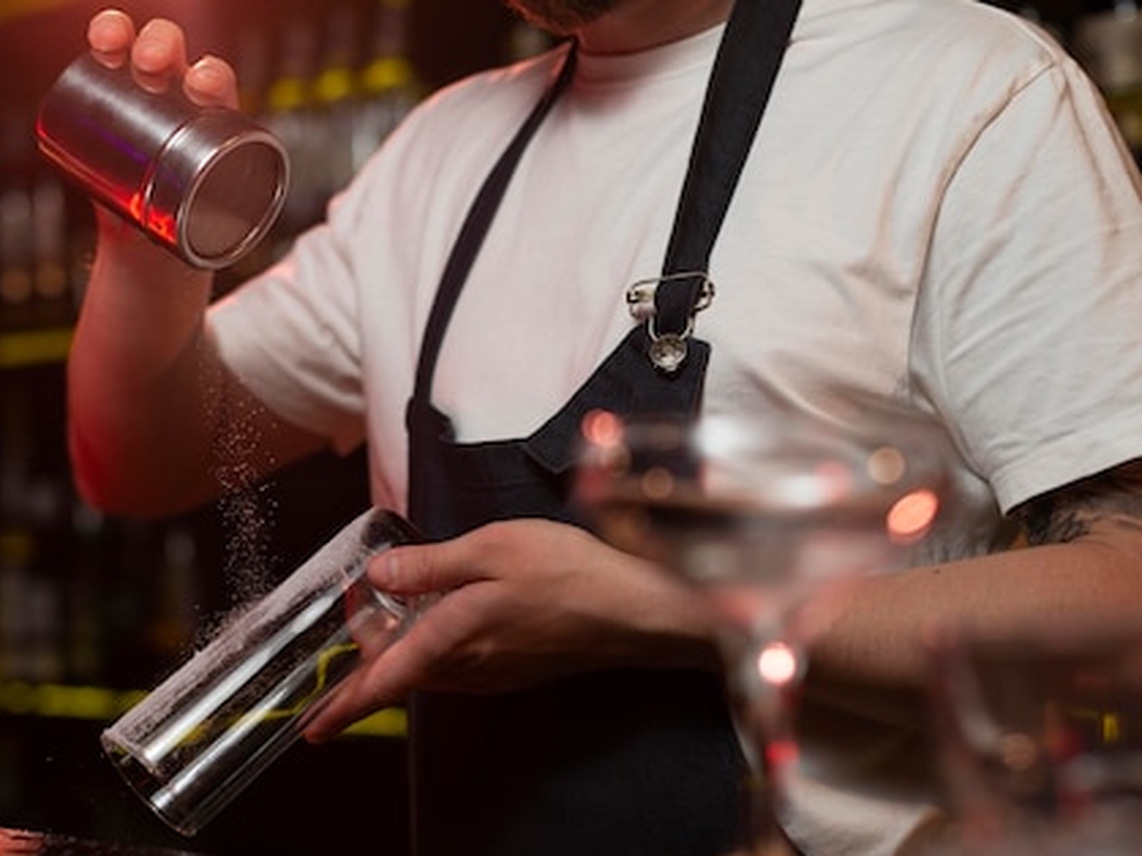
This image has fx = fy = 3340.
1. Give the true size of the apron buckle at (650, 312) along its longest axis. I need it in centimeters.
3.8 centimetres
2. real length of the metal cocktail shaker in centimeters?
9.6 centimetres
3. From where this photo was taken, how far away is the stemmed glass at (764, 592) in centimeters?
87.0 centimetres
